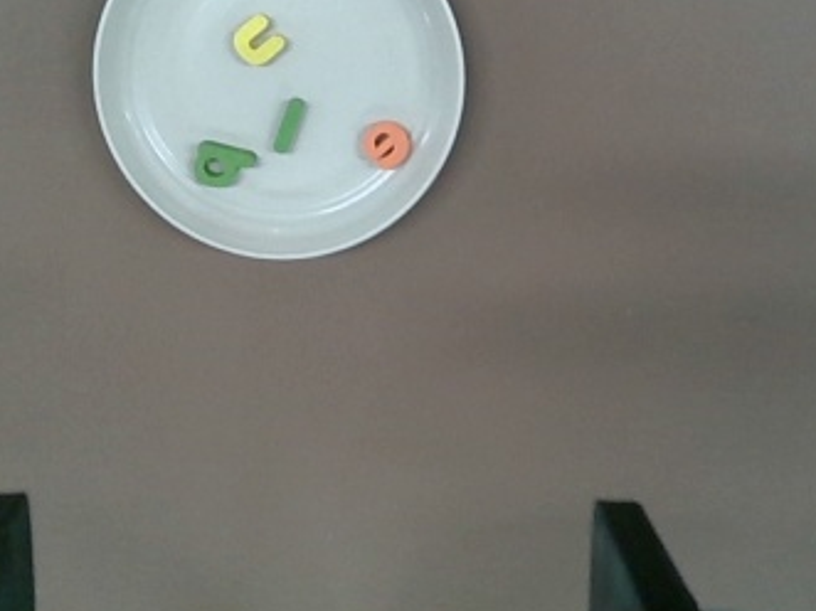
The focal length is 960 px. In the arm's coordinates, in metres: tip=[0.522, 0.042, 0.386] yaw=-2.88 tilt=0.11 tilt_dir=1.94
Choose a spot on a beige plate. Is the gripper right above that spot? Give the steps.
Beige plate: at (154, 97)
Spot straight below the gripper: (348, 128)
Error right in the image ≈ -0.108 m
Error up in the image ≈ 0.019 m
Image right, in the arm's axes = (cos(yaw), sin(yaw)) = (cos(-2.88), sin(-2.88)) = (-0.966, -0.259)
Image up, in the arm's axes = (-sin(yaw), cos(yaw)) = (0.259, -0.966)
Move = error right · image right + error up · image up = -0.108 · (-0.966, -0.259) + 0.019 · (0.259, -0.966) = (0.109, 0.010) m
New position = tip + move = (0.522, 0.042) + (0.109, 0.010) = (0.631, 0.052) m
Length of the move = √(0.109² + 0.010²) = 0.109 m
Lined up (within 0.02 m)? 0.109 ≥ 0.02, so no
